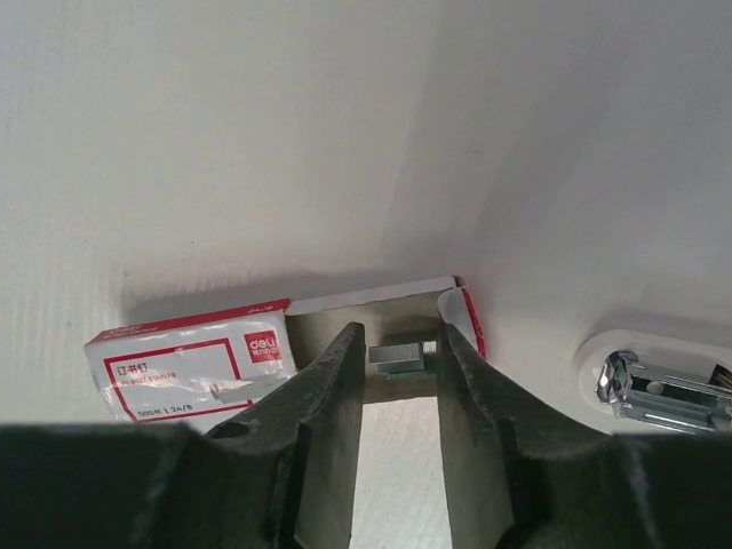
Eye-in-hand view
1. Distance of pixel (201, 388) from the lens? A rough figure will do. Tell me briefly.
I'd say 0.16 metres.
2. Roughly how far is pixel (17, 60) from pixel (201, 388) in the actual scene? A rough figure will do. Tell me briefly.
Looks like 0.11 metres.
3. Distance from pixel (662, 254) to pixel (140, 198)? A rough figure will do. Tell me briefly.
Somewhere around 0.16 metres.
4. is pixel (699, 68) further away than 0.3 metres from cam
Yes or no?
No
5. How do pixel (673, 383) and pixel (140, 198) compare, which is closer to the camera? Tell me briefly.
Pixel (673, 383) is in front.
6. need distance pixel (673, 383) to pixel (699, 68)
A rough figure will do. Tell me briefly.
approx 0.09 metres
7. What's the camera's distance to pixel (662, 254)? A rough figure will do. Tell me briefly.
Approximately 0.14 metres.
